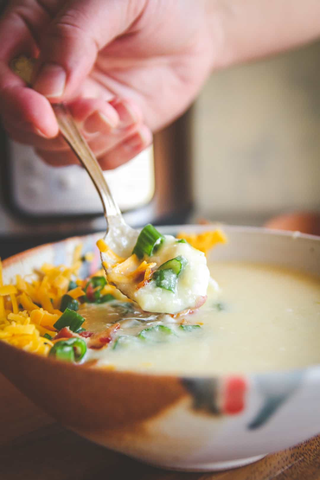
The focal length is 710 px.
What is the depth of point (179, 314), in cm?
33.0
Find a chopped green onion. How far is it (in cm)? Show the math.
Position in the image: (69, 350)
Opposite edges: (49, 352), (86, 347)
Apparent size = √((86 − 49)² + (352 − 347)²) = 37 px
Real size ≈ 1.5 cm
Distance = focal length × real size ÷ apparent size = 710 × 1.5 ÷ 37 = 28.8 cm
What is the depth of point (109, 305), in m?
0.358
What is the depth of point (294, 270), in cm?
41.3
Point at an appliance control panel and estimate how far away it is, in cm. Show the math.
Position in the image: (75, 185)
Opposite edges: (10, 184), (153, 185)
Apparent size = √((153 − 10)² + (185 − 184)²) = 143 px
Real size ≈ 10.5 cm
Distance = focal length × real size ÷ apparent size = 710 × 10.5 ÷ 143 = 52.1 cm
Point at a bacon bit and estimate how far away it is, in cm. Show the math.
Position in the image: (103, 337)
Opposite edges: (89, 347), (119, 325)
Apparent size = √((119 − 89)² + (347 − 325)²) = 37 px
Real size ≈ 1.6 cm
Distance = focal length × real size ÷ apparent size = 710 × 1.6 ÷ 37 = 30.7 cm
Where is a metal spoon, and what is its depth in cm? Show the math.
Position in the image: (91, 165)
Opposite edges: (24, 55), (127, 295)
Apparent size = √((127 − 24)² + (295 − 55)²) = 261 px
Real size ≈ 13.7 cm
Distance = focal length × real size ÷ apparent size = 710 × 13.7 ÷ 261 = 37.3 cm
